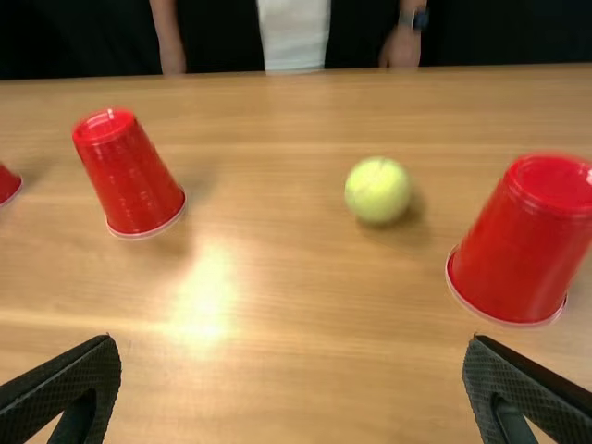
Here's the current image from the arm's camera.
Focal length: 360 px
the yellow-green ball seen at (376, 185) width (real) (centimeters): 6.3
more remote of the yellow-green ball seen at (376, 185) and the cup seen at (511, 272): yellow-green ball
